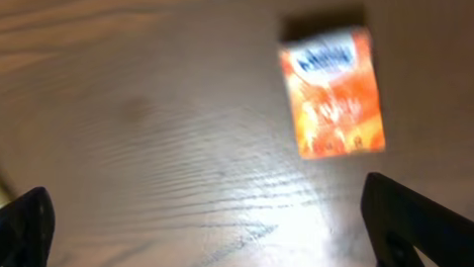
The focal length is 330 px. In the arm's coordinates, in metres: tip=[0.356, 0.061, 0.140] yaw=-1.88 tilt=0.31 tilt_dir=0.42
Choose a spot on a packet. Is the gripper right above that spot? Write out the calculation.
Packet: at (327, 68)
Spot straight below the gripper: (241, 99)
Gap right in the image: about 0.051 m
Gap up in the image: about 0.029 m
Image right, in the arm's axes = (cos(yaw), sin(yaw)) = (cos(-1.88), sin(-1.88)) = (-0.304, -0.953)
Image up, in the arm's axes = (-sin(yaw), cos(yaw)) = (0.953, -0.304)
Move = gap right * image right + gap up * image up = 0.051 * (-0.304, -0.953) + 0.029 * (0.953, -0.304) = (0.012, -0.057) m
Target = tip + move = (0.356, 0.061) + (0.012, -0.057) = (0.368, 0.004) m
Length of the move = sqrt(0.012^2 + (-0.057)^2) = 0.058 m
Lined up (within 0.02 m)? 0.058 >= 0.02, so no
